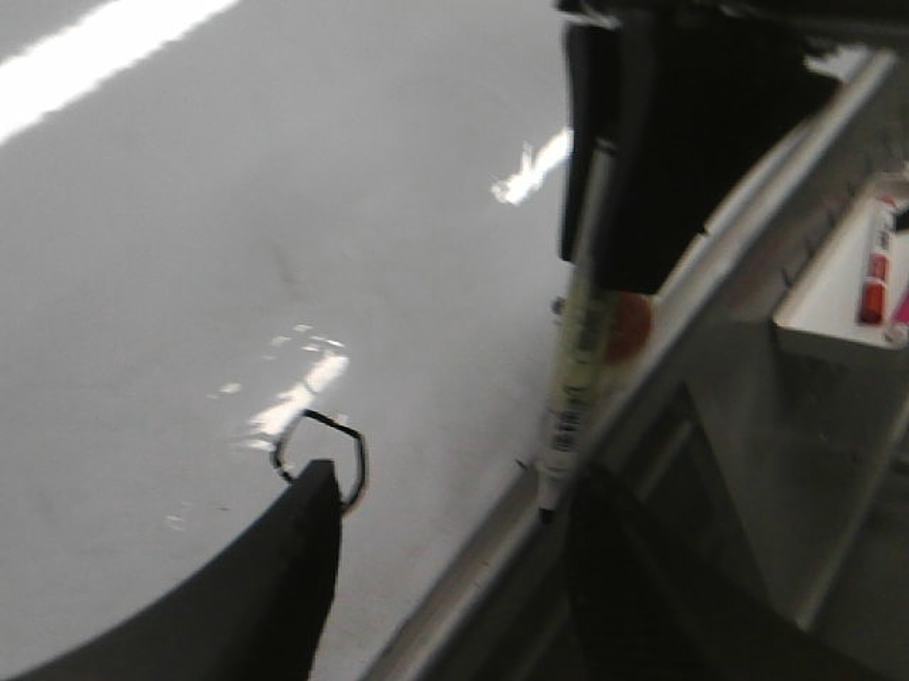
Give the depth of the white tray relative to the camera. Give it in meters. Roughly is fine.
0.51 meters
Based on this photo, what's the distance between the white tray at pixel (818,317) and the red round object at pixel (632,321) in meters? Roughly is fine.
0.37 meters
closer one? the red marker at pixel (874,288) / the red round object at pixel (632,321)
The red round object
